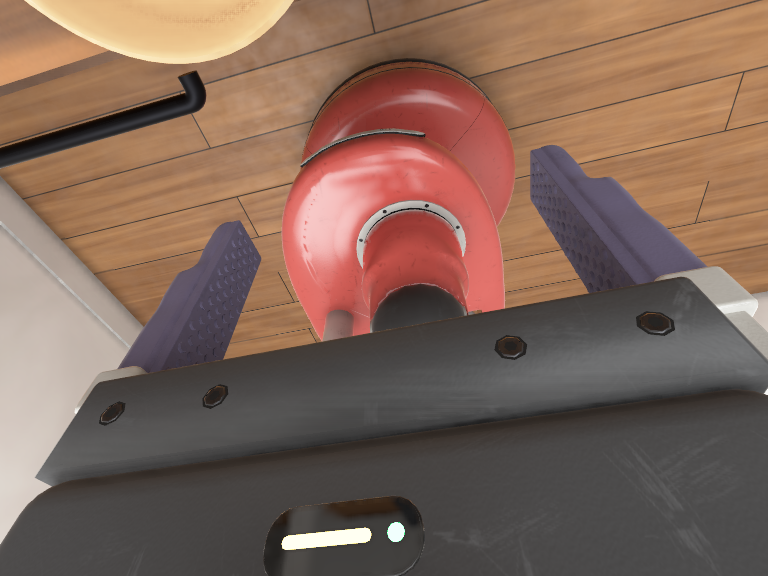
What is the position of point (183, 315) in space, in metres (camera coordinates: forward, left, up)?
(0.111, 0.058, -0.008)

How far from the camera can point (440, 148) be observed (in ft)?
1.700

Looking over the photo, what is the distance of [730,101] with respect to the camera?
87.2 centimetres

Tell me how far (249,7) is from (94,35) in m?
0.053

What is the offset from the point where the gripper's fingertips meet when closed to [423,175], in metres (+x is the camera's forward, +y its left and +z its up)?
(0.368, -0.053, 0.121)

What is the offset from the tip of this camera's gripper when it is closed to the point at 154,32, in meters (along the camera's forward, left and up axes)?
(-0.009, 0.084, 0.063)

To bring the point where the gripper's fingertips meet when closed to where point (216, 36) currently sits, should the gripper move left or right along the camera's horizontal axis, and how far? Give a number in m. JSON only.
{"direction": "left", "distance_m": 0.060}

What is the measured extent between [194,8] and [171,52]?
0.102ft

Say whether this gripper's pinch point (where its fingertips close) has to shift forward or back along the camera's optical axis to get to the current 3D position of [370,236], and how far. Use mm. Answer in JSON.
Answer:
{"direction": "forward", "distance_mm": 396}

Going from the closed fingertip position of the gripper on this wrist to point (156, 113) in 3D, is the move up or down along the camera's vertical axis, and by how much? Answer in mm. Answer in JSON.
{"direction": "up", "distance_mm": 115}

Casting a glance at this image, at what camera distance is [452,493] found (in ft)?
0.149

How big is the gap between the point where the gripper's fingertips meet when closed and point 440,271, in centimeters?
33.4

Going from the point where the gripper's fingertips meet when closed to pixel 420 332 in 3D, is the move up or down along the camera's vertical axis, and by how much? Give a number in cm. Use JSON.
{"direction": "down", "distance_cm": 3.8}

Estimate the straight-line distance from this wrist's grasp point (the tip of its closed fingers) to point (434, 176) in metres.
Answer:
0.395

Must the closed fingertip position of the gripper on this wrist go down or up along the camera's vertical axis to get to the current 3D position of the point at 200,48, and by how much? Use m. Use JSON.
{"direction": "up", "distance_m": 0.053}

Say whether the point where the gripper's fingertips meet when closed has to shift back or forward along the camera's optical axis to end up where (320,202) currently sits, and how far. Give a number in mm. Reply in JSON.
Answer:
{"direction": "forward", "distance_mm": 392}

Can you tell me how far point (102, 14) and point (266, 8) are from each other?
6.1cm

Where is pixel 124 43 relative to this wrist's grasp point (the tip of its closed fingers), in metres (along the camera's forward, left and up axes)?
(-0.016, 0.090, 0.054)

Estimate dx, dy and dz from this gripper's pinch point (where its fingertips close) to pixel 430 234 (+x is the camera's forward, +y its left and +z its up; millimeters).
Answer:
(348, -60, 38)

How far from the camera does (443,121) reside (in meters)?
0.729
